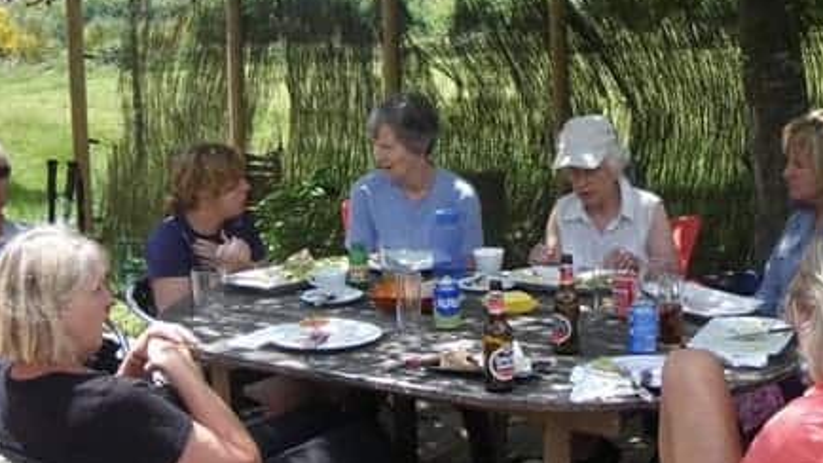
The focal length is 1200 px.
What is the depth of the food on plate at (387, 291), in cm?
360.4
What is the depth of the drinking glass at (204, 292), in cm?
380.9
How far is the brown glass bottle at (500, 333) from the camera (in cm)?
281.8
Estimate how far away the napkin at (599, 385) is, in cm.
276.6
